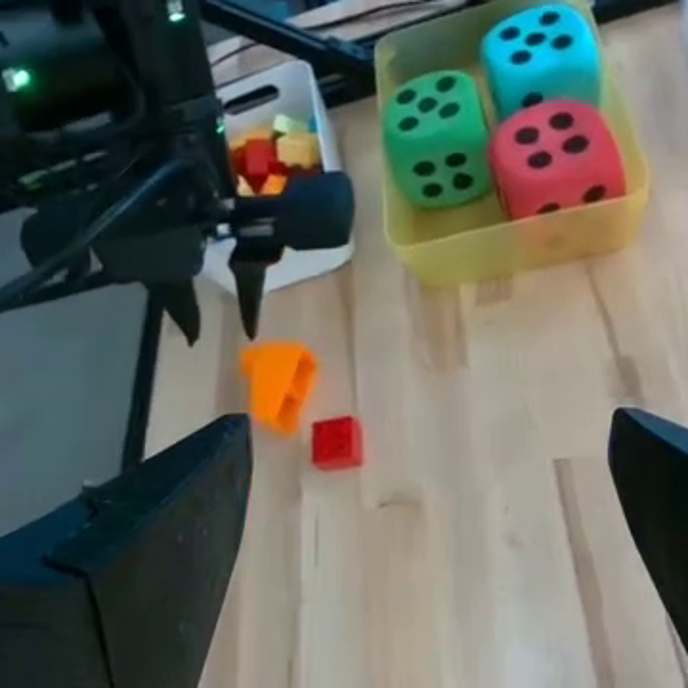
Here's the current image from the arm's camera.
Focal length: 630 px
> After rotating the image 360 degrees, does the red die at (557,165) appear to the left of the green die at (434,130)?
no
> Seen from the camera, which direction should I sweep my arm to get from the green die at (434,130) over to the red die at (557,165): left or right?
right
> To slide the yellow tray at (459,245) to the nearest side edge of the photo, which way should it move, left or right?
right
